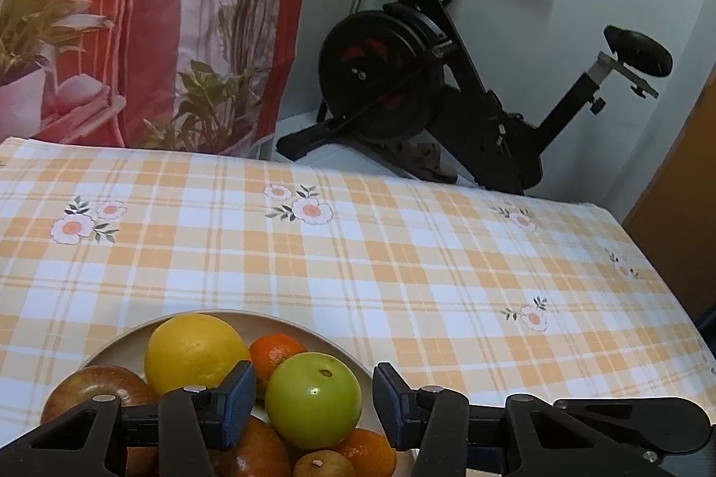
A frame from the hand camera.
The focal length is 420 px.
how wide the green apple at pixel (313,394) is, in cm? approx. 4.6cm
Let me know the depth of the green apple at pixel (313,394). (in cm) approx. 18.2cm
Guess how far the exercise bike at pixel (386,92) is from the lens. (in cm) approx. 126.0cm
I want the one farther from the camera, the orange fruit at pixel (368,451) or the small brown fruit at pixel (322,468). the orange fruit
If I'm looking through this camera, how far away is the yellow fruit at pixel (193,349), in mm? approx. 188mm
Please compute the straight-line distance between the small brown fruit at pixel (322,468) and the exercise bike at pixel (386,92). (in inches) approx. 51.7in
